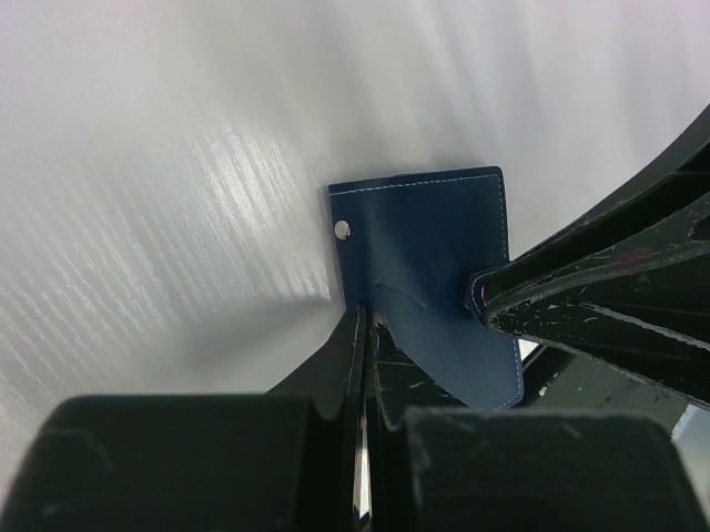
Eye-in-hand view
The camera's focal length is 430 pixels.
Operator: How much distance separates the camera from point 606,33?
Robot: Approximately 24.1cm
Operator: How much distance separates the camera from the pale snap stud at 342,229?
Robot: Approximately 15.2cm
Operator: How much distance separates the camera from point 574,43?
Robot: Approximately 22.6cm
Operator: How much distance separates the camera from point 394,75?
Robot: Approximately 16.7cm
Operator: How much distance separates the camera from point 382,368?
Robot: Approximately 9.3cm
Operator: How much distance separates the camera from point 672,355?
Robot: Approximately 13.8cm
